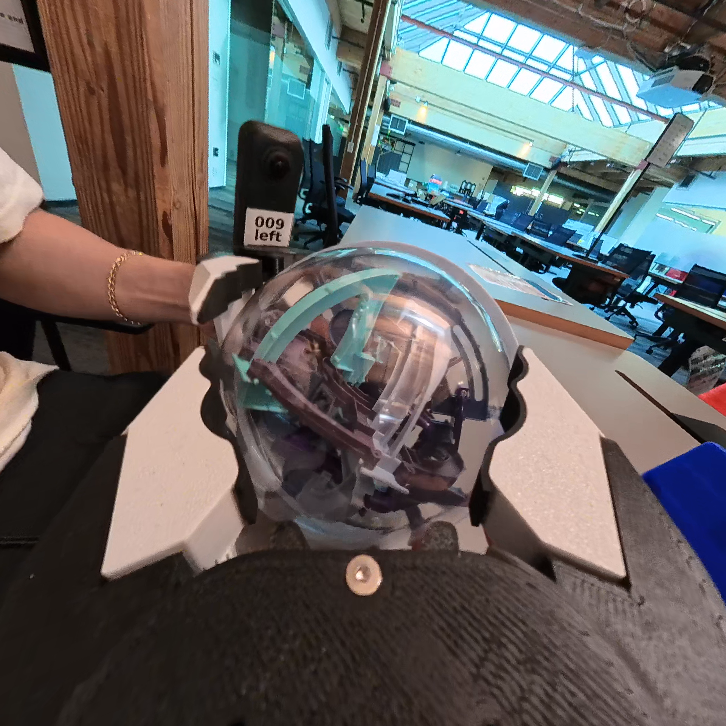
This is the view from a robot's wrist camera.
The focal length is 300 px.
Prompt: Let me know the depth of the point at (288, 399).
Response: 11.9 centimeters.

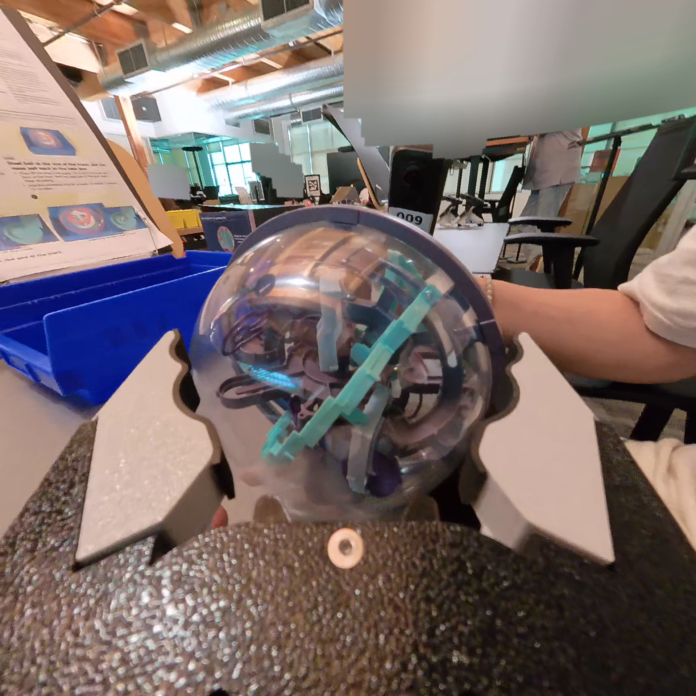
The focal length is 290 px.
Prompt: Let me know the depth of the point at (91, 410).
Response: 29.2 centimeters.

